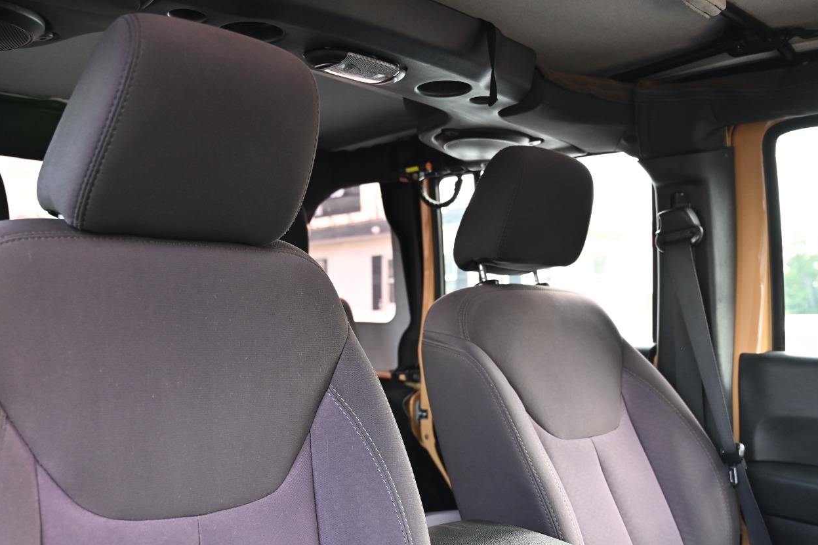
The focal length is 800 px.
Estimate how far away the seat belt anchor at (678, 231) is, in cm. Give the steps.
Endpoints: (654, 241), (703, 230)
Real size ~ 8.4 cm
Size in pixels = sqrt((703 - 654)**2 + (241 - 230)**2) = 50 px
Distance = focal length * real size / size in pixels = 800 * 8.4 / 50 = 134.4 cm
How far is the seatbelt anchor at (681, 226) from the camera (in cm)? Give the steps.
Endpoints: (655, 230), (703, 230)
Real size ~ 8.0 cm
Size in pixels = 703 - 655 = 48 px
Distance = focal length * real size / size in pixels = 800 * 8.0 / 48 = 133.3 cm
